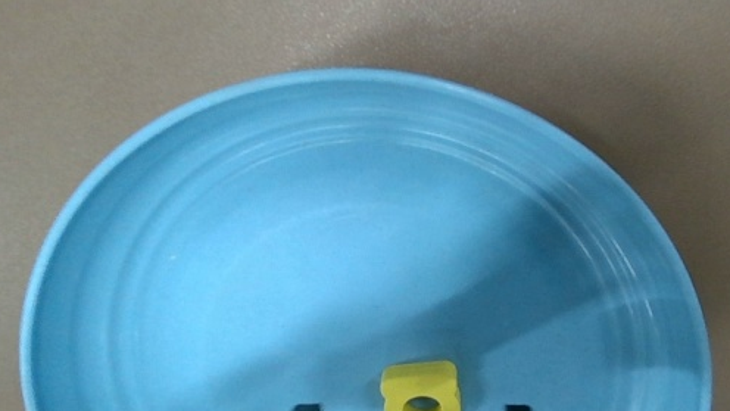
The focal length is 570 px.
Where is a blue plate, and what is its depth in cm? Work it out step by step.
Location: (268, 224)
Opposite edges: (22, 316), (702, 316)
Size in the image = 702 - 22 = 680 px
Real size ~ 18.6 cm
Depth = focal length * real size / size in the image = 570 * 18.6 / 680 = 15.6 cm
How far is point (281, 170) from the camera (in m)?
0.162
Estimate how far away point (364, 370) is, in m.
0.184
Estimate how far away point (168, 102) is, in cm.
16.5
